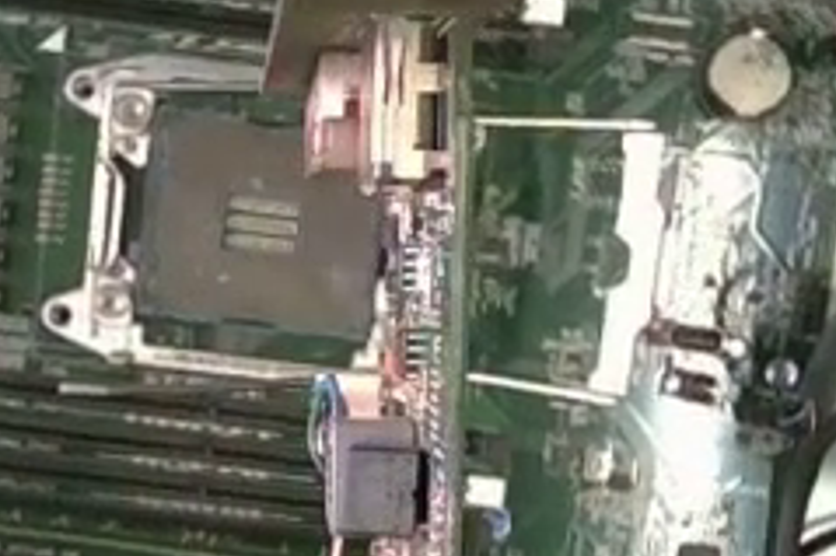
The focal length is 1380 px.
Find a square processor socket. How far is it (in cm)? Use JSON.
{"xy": [253, 239], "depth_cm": 33.8}
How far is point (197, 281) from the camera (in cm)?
34.0
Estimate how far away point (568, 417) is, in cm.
34.6
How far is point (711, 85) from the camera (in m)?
0.331
